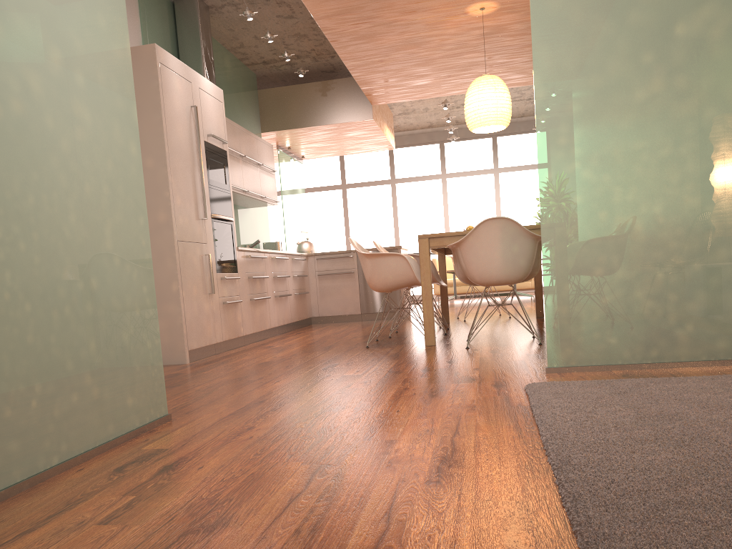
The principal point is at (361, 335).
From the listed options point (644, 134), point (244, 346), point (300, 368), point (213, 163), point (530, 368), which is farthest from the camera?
point (244, 346)

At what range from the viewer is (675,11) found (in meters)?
2.82

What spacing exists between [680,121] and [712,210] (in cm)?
43

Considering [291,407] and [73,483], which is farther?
[291,407]

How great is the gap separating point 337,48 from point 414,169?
6.60m

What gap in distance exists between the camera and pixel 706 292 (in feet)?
9.54

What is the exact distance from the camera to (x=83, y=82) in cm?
217

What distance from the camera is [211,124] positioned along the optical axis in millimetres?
5312

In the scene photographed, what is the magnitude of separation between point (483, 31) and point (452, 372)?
3669 mm

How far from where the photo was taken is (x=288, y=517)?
4.66 ft

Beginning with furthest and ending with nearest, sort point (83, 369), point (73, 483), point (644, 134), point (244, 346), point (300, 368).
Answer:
point (244, 346)
point (300, 368)
point (644, 134)
point (83, 369)
point (73, 483)

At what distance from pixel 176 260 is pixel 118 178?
2262 millimetres

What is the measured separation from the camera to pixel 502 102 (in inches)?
213

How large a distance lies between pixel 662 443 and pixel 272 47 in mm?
7302

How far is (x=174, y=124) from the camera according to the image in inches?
183

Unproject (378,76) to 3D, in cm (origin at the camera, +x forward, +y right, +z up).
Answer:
(716, 20, 294)

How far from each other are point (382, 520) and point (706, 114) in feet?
8.28

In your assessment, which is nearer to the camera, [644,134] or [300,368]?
[644,134]

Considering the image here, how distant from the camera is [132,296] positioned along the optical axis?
2398mm

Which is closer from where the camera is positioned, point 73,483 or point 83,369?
point 73,483

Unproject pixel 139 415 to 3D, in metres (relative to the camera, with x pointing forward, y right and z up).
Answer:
(2.39, -0.84, -0.30)

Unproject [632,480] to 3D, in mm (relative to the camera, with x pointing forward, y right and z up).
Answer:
(1437, 617, -329)

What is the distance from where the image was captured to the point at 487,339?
480 cm
